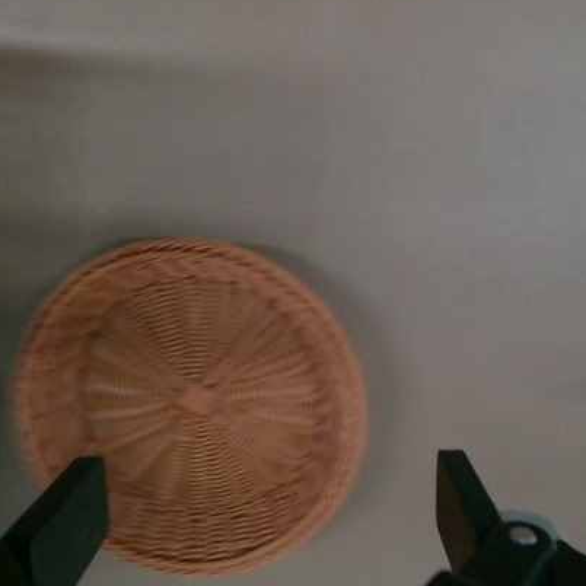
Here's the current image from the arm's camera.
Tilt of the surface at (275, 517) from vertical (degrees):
45°
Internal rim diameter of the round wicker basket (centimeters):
27.3 cm
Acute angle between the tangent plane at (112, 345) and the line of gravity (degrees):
88°
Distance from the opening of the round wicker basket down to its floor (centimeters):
4.4 cm
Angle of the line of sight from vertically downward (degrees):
12°
